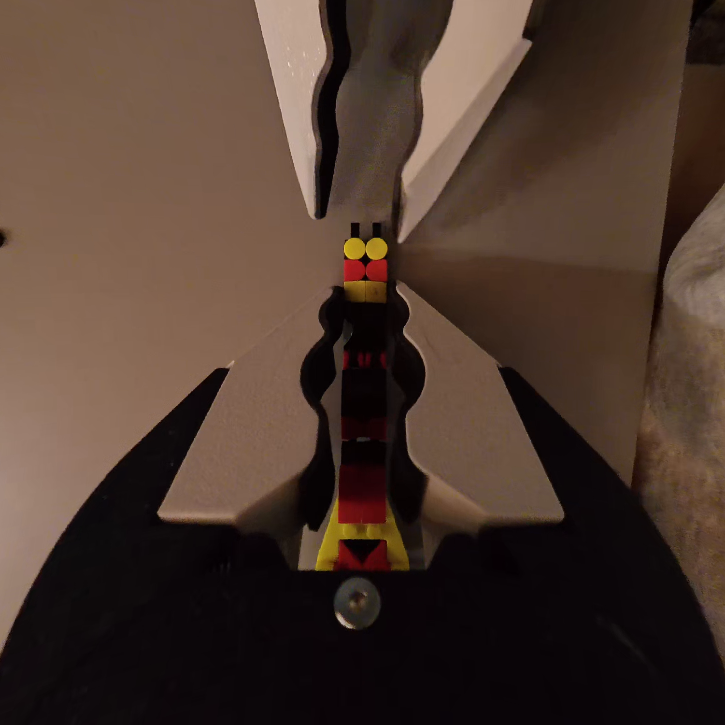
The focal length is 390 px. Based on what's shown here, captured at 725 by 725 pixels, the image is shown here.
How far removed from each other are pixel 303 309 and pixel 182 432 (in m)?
0.055

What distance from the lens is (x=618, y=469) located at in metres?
0.149

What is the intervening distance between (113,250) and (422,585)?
0.544 feet

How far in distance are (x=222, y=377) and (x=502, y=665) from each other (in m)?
0.075

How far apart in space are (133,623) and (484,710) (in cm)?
4.2

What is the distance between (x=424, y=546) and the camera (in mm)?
144

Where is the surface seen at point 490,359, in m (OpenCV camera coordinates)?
(0.034, -0.002, 0.101)

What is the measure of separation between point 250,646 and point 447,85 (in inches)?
4.77

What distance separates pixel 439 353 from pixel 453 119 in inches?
2.50

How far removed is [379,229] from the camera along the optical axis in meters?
0.141

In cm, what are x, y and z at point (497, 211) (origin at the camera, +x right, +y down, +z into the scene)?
(5.3, -6.1, 14.9)

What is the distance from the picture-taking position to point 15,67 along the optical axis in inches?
6.06

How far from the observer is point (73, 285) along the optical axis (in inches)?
6.12

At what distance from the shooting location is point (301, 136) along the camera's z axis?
0.115 metres

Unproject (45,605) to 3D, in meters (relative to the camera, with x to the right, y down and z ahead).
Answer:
(-0.043, 0.033, 0.056)

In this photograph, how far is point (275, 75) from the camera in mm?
106

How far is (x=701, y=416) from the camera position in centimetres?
13.2

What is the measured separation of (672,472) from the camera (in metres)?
0.143
